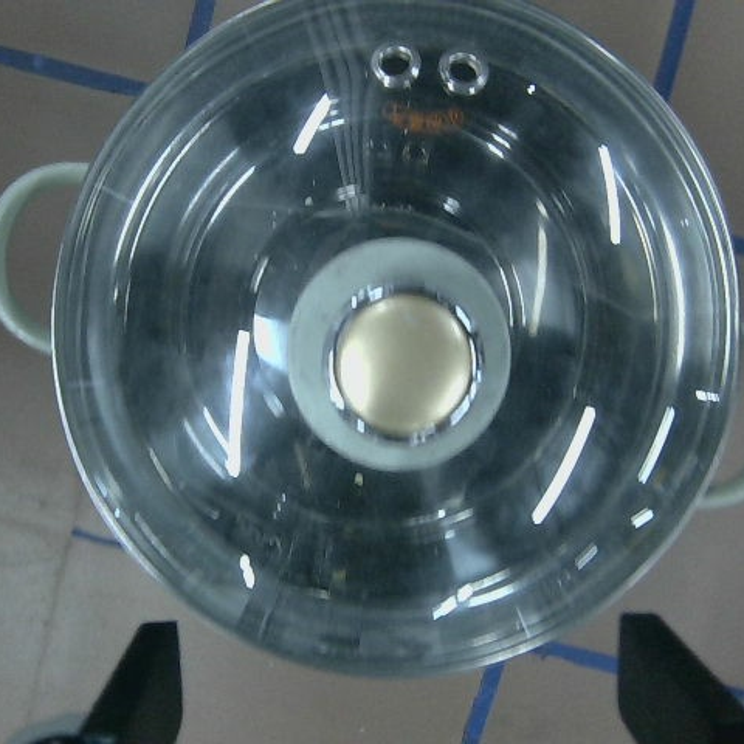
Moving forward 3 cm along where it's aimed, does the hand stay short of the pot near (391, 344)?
Yes
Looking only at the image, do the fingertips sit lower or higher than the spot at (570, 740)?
Higher
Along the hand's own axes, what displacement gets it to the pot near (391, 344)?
0.2 cm to the right, 6.1 cm up and 4.3 cm forward
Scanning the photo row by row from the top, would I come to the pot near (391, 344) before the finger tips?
Yes
